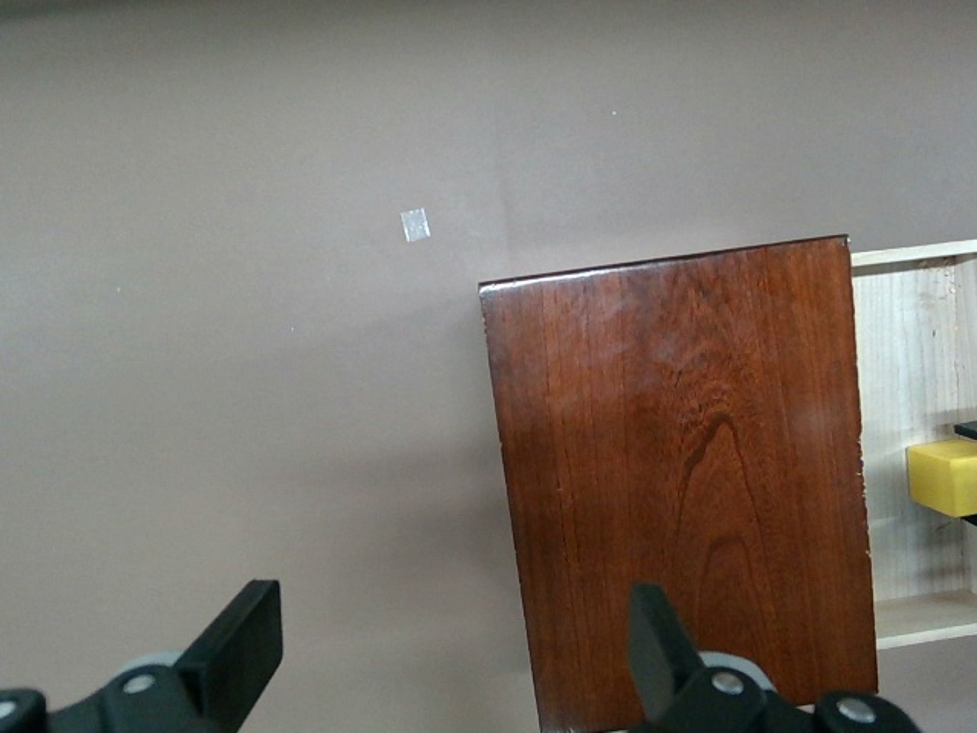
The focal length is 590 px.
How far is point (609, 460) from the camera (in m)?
0.416
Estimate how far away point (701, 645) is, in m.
0.433
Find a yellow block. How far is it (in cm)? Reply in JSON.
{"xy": [941, 466], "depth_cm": 48.5}
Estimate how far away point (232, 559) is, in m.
0.638
